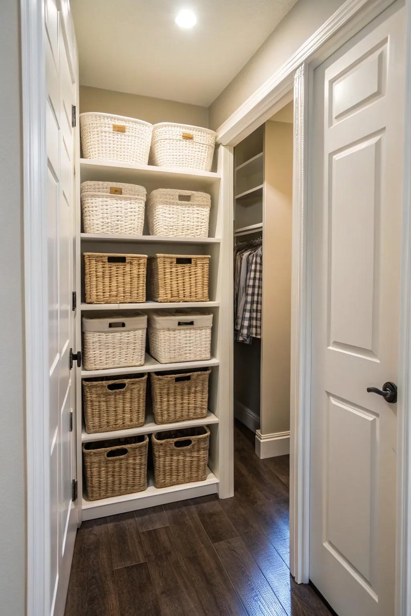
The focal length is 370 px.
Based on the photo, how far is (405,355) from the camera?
3.56 ft

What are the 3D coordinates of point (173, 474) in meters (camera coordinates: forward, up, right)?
(2.32, -1.03, -0.20)

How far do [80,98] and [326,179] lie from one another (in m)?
1.70

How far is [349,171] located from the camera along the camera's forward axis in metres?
1.38

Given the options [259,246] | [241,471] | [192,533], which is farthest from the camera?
[259,246]

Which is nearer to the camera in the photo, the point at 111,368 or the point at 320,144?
the point at 320,144

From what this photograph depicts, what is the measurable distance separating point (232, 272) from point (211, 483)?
4.45 ft

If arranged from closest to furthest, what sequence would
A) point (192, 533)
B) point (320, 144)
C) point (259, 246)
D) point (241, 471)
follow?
1. point (320, 144)
2. point (192, 533)
3. point (241, 471)
4. point (259, 246)

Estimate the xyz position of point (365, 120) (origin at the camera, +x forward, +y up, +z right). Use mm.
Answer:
(1299, 649, 555)

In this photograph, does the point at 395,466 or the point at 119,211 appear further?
the point at 119,211

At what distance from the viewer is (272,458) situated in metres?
2.90

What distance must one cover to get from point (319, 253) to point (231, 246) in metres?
0.86

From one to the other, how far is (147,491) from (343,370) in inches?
59.2

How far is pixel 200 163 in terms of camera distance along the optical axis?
229 cm

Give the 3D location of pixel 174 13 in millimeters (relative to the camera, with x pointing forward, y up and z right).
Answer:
(1667, 1311, -138)

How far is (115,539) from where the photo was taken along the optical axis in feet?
6.52

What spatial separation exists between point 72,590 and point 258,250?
2.39 meters

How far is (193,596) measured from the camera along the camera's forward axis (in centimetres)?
162

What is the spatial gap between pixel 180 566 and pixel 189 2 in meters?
2.56

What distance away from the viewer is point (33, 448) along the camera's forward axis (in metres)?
0.89

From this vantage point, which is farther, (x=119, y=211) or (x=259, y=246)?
(x=259, y=246)

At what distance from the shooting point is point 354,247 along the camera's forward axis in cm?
137

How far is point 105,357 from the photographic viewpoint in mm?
2121
